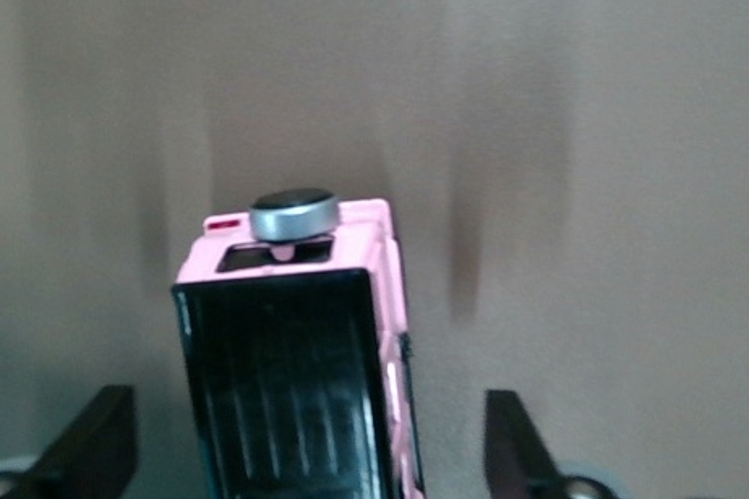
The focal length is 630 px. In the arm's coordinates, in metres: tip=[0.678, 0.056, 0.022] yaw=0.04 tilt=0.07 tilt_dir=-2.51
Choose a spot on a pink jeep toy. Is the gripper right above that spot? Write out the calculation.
Pink jeep toy: at (299, 402)
Going straight down, the gripper lands at: (316, 405)
Gap right in the picture ~ 0.001 m
Gap up in the picture ~ 0.019 m
Picture right, in the arm's axes = (cos(yaw), sin(yaw)) = (cos(0.04), sin(0.04)) = (0.999, 0.040)
Picture up, in the arm's axes = (-sin(yaw), cos(yaw)) = (-0.040, 0.999)
Move = gap right * picture right + gap up * picture up = 0.001 * (0.999, 0.040) + 0.019 * (-0.040, 0.999) = (0.000, 0.019) m
Goal = tip + move = (0.678, 0.056) + (0.000, 0.019) = (0.678, 0.075) m
Length of the move = sqrt(0.000**2 + 0.019**2) = 0.019 m
Lined up (within 0.02 m)? 0.019 < 0.02, so yes
